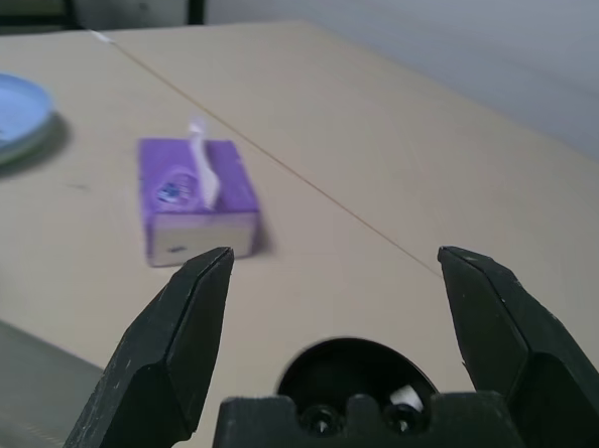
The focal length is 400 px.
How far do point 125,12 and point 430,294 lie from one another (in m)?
2.093

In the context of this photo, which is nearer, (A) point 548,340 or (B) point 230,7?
(A) point 548,340

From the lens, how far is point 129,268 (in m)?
0.349

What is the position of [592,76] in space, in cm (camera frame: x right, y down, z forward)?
(82.2, -41.6, 112.6)

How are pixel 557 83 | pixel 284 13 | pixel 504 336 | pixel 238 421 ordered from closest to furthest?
pixel 238 421 → pixel 504 336 → pixel 557 83 → pixel 284 13

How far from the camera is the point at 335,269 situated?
1.348ft

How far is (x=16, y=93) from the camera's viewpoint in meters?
0.484

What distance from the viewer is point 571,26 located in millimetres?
1123

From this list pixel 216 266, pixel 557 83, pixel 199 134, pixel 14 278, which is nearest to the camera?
pixel 216 266

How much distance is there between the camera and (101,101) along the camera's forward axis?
0.555 meters

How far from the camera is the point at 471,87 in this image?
1.339m

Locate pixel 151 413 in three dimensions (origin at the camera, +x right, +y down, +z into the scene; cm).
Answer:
(-2.9, 3.7, 7.6)

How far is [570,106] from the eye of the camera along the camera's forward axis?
1.181 meters

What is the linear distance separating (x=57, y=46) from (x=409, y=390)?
0.748 metres

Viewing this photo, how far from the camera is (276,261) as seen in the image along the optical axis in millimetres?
399

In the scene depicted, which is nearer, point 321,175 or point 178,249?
point 178,249

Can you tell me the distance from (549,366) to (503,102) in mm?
1424

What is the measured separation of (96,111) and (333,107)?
0.395 meters

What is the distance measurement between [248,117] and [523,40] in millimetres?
1028

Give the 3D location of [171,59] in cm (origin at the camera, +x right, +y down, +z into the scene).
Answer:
(-23.4, -30.2, 72.7)

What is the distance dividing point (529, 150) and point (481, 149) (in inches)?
5.32

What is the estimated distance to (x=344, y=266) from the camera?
0.417m

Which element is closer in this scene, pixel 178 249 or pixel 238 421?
pixel 238 421
